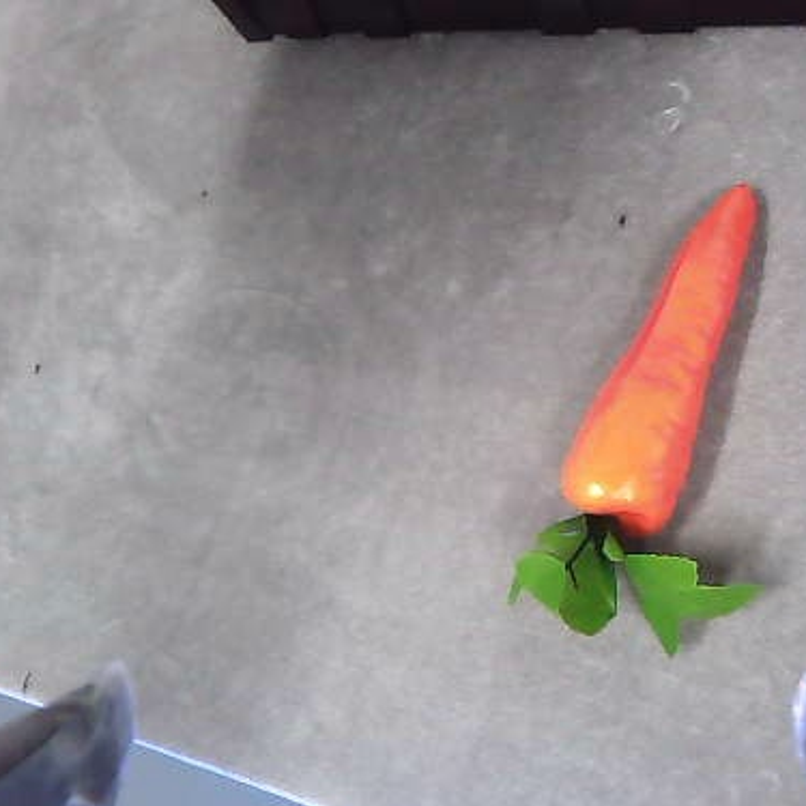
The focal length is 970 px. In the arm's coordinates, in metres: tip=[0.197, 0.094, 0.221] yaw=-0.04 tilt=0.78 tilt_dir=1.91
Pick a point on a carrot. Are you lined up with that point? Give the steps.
Carrot: pixel (624, 471)
Spot straight below the gripper: (691, 795)
Gap right in the picture ≈ -0.008 m
Gap up in the picture ≈ 0.101 m
Picture right, in the arm's axes = (cos(yaw), sin(yaw)) = (cos(-0.04), sin(-0.04)) = (0.999, -0.040)
Picture up, in the arm's axes = (-sin(yaw), cos(yaw)) = (0.040, 0.999)
Move = gap right · picture right + gap up · picture up = -0.008 · (0.999, -0.040) + 0.101 · (0.040, 0.999) = (-0.004, 0.101) m
Target = tip + move = (0.197, 0.094) + (-0.004, 0.101) = (0.193, 0.195) m
Distance to move = √((-0.004)² + 0.101²) = 0.101 m
Lined up (within 0.02 m)? 0.101 ≥ 0.02, so no
